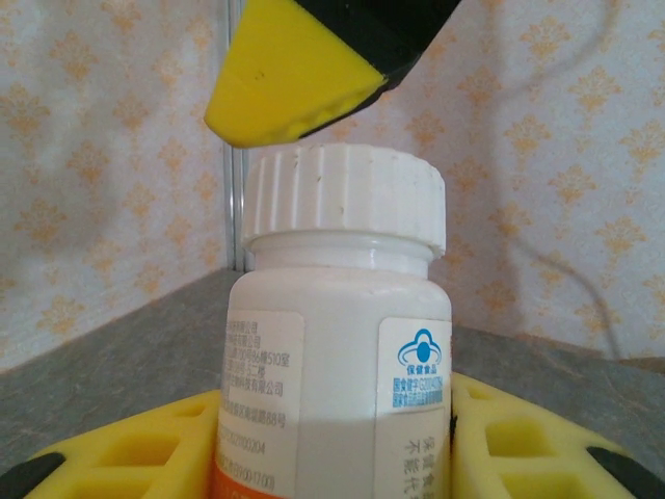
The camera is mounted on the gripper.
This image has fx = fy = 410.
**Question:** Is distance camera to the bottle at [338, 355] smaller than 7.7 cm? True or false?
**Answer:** true

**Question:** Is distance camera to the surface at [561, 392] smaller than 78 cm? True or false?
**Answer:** true

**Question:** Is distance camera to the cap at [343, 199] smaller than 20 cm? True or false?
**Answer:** true

